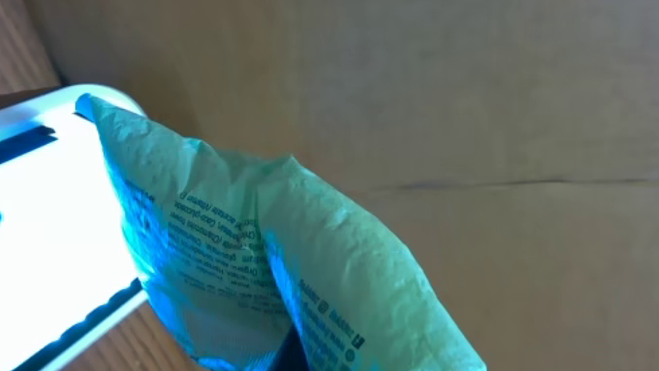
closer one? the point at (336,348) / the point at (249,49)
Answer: The point at (336,348)
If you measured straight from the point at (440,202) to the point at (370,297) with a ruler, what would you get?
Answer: 16.3 centimeters
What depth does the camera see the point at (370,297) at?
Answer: 7.3 centimeters
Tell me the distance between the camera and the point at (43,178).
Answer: 14.1 centimeters
